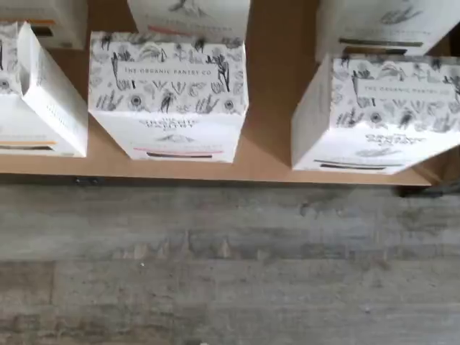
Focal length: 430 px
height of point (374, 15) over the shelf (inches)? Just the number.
4.4
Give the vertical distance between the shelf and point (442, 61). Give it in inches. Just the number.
7.3
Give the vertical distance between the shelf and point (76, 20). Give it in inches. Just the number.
1.5
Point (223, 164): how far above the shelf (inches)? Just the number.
0.0
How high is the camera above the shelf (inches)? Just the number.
19.6
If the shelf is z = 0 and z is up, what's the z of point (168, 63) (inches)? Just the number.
7.3
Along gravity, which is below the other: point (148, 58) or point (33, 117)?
point (33, 117)
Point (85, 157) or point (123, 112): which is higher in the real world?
point (123, 112)
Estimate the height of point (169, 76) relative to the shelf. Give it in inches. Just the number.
7.3
